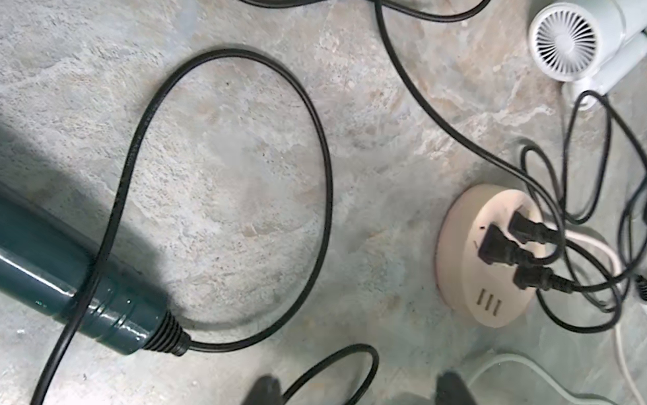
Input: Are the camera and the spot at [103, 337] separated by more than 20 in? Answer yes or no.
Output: No.
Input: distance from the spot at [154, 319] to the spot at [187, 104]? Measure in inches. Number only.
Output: 4.1
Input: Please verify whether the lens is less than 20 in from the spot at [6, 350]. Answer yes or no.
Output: Yes.
